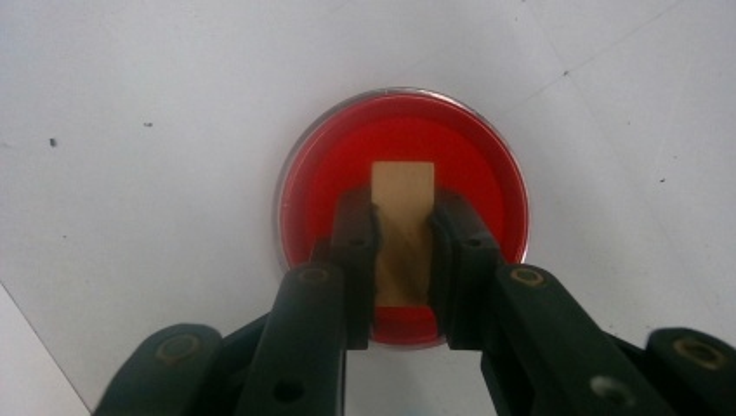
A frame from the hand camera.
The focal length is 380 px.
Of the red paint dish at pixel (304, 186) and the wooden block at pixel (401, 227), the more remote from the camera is the red paint dish.
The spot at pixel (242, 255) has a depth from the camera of 0.123 meters.
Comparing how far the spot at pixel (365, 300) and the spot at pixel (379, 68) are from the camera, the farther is the spot at pixel (379, 68).
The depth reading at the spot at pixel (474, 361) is 0.130 meters.
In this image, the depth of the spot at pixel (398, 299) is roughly 0.093 meters.
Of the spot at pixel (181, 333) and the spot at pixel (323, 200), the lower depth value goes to the spot at pixel (181, 333).
